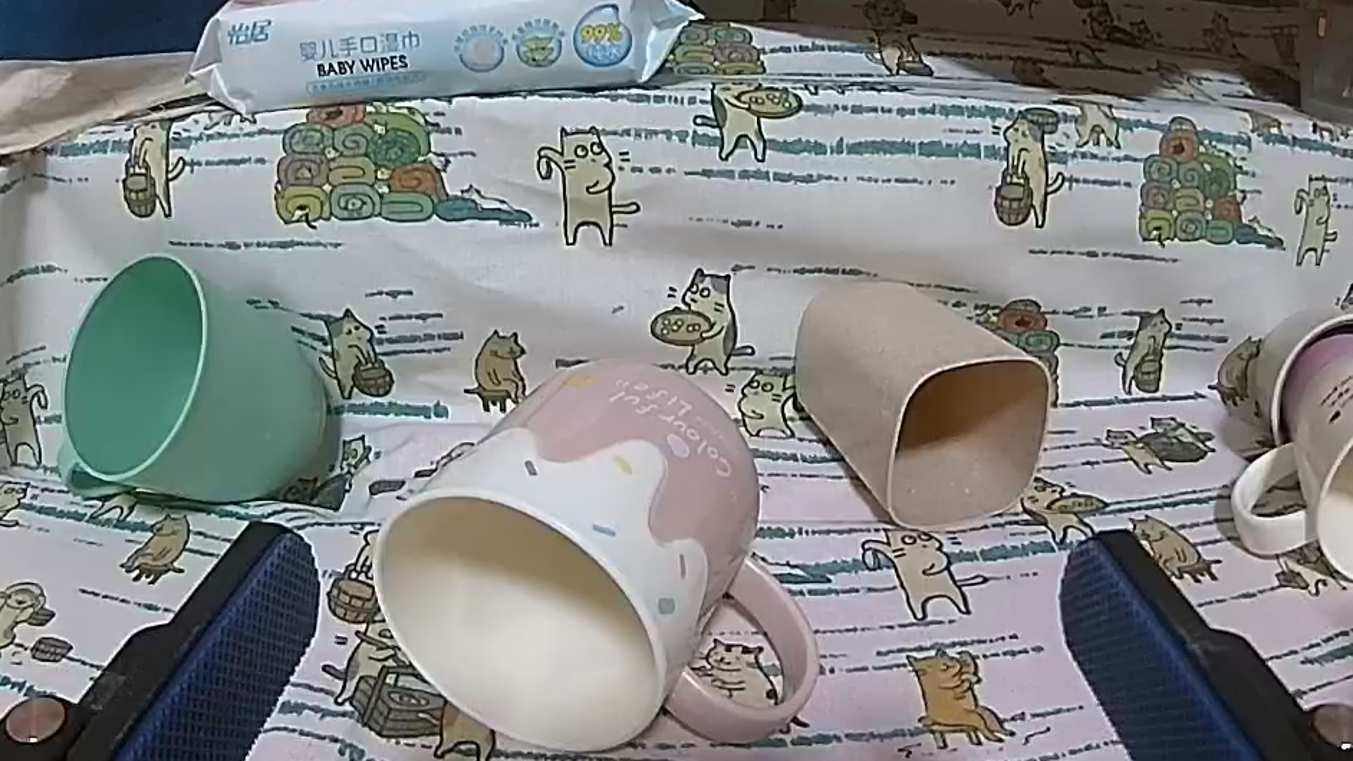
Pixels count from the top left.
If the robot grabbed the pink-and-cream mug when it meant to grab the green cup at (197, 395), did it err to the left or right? right
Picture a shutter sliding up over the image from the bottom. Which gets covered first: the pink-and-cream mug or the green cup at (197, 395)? the pink-and-cream mug
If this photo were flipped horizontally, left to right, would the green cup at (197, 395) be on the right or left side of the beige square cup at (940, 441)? right
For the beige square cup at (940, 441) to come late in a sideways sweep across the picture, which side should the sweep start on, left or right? left
